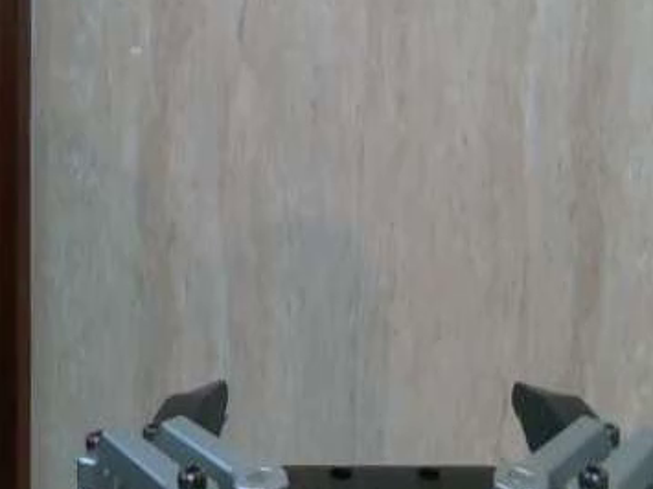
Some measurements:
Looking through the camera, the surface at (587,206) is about 46.0 cm away.
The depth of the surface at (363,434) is 46.4 cm.
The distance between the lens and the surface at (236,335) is 45.3 cm.
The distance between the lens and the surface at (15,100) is 41.1 cm.
